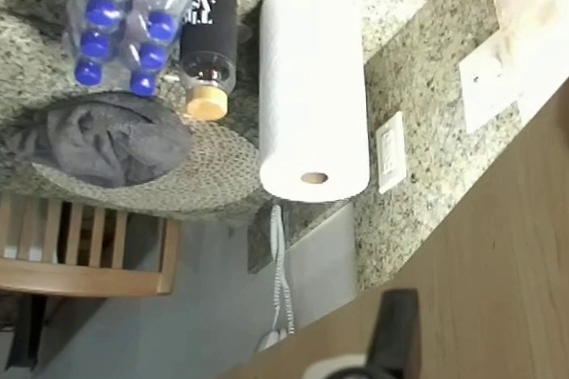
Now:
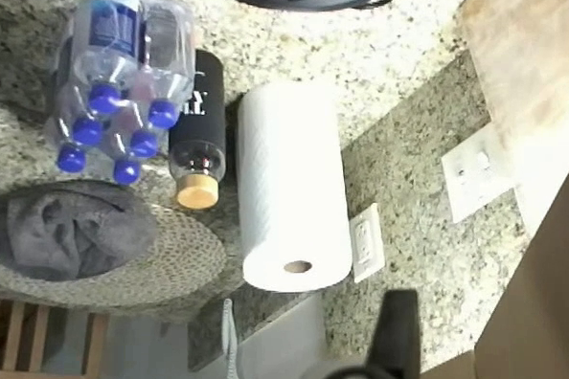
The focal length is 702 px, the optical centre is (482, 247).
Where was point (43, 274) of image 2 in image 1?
[97, 181]
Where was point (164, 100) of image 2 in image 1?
[161, 12]
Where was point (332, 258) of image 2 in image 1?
[346, 171]
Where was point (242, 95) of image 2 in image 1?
[261, 1]
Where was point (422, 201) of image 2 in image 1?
[441, 110]
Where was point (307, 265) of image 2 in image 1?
[324, 176]
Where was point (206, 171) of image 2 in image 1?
[214, 83]
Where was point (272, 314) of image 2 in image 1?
[313, 221]
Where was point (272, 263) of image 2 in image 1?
[288, 175]
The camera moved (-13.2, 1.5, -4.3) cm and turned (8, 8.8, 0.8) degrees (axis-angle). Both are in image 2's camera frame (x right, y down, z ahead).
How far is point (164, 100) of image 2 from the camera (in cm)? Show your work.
Match in image 1: (161, 12)
Lens distortion: small
With the camera's turn undone = (161, 12) rotated by (-8, -8.8, -0.8) degrees = (32, 107)
Disparity in x = 32 - 164 = -132 px
Pixels from centre = 32 - 482 = -450 px
Depth = (focal length · move right - pixels from centre · move ahead) / disparity = (702 · (-13.2) - (-450) · (-4.3)) / (-132) = (-9266.4 - 1935) / (-132) = -11201.4 / (-132) = 84.9 cm
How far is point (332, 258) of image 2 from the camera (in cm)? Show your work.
Match in image 1: (346, 171)
Lens distortion: small
With the camera's turn undone = (346, 171) rotated by (-8, -8.8, -0.8) degrees = (230, 271)
Disparity in x = 230 - 332 = -102 px
Pixels from centre = 230 - 482 = -252 px
Depth = (focal length · move right - pixels from centre · move ahead) / disparity = (702 · (-13.2) - (-252) · (-4.3)) / (-102) = (-9266.4 - 1083.6) / (-102) = -10350 / (-102) = 101.5 cm
